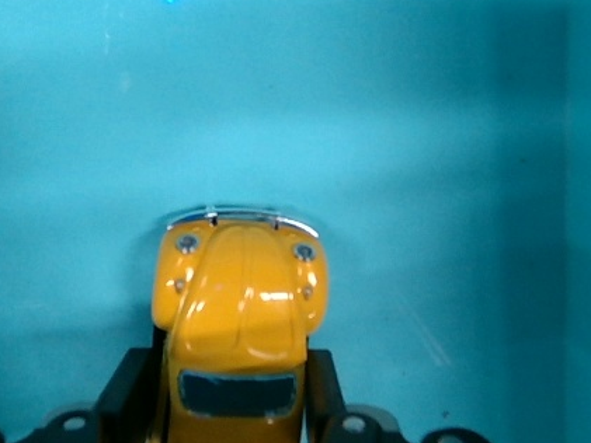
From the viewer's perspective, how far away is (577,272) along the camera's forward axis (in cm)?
18.3

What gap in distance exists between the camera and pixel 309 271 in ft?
0.486

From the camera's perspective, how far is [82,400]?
0.176 m

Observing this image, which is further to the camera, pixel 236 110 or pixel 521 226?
pixel 521 226

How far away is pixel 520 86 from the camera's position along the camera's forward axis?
0.159 metres

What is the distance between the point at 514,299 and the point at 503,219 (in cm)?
3.1

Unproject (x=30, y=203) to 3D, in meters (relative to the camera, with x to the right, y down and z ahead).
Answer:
(-0.074, -0.005, 0.147)

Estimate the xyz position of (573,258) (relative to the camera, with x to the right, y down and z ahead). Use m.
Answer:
(0.090, 0.012, 0.182)

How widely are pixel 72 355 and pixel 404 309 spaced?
0.108 meters

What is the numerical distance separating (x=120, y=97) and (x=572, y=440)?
0.199m

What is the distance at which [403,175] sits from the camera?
16.4cm

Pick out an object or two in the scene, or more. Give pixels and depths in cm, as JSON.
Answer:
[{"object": "yellow beetle car", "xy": [237, 370], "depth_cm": 13.6}]

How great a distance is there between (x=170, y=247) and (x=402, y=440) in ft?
0.238

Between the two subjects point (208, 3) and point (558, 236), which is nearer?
point (208, 3)

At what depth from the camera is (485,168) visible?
0.169 meters

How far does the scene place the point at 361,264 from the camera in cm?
17.4

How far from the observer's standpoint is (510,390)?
8.15 inches

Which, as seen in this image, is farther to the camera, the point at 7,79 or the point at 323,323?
the point at 323,323
